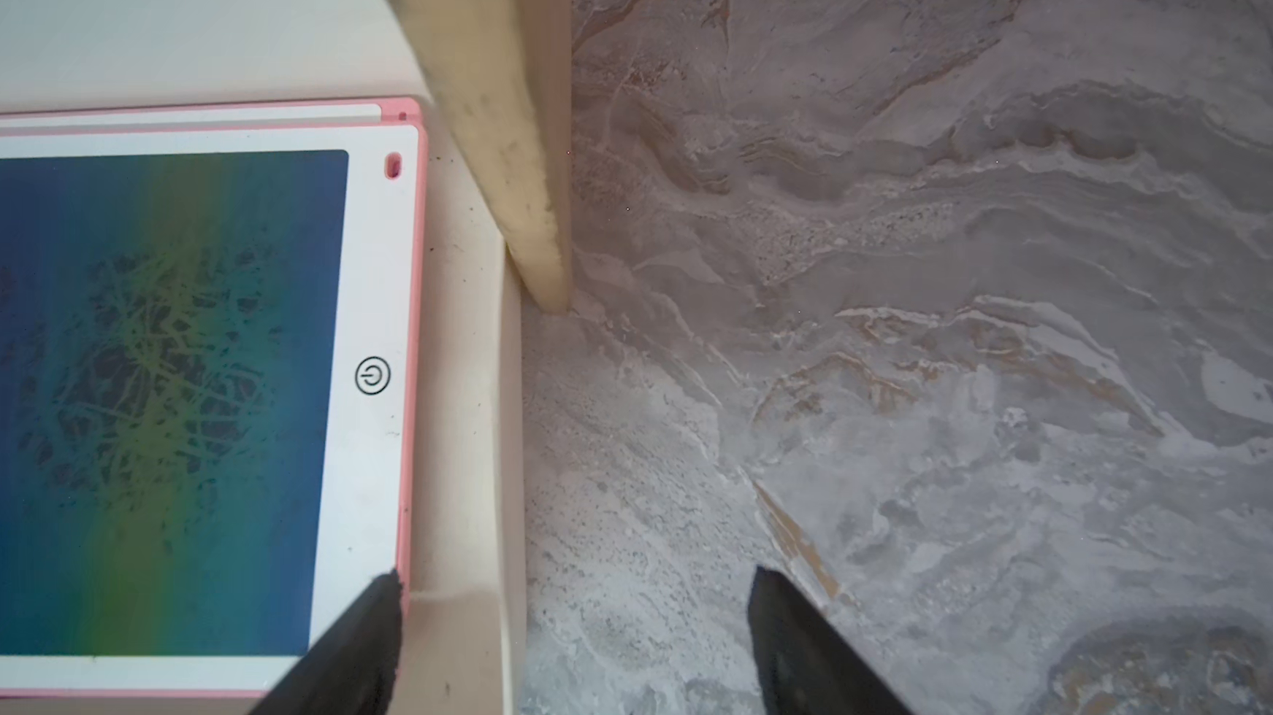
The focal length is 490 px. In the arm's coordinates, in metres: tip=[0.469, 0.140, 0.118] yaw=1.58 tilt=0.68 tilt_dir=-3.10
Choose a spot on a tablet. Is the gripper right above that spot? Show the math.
Tablet: pixel (145, 283)
Spot straight below the gripper: (580, 520)
Offset right in the picture ≈ -0.162 m
Offset up in the picture ≈ 0.080 m
Picture right, in the arm's axes = (cos(yaw), sin(yaw)) = (cos(1.58), sin(1.58)) = (-0.009, 1.000)
Picture up, in the arm's axes = (-sin(yaw), cos(yaw)) = (-1.000, -0.009)
Move = offset right · picture right + offset up · picture up = -0.162 · (-0.009, 1.000) + 0.080 · (-1.000, -0.009) = (-0.079, -0.163) m
New position = tip + move = (0.469, 0.140) + (-0.079, -0.163) = (0.390, -0.023) m
Length of the move = √((-0.079)² + (-0.163)²) = 0.181 m
Lined up (within 0.02 m)? 0.181 ≥ 0.02, so no
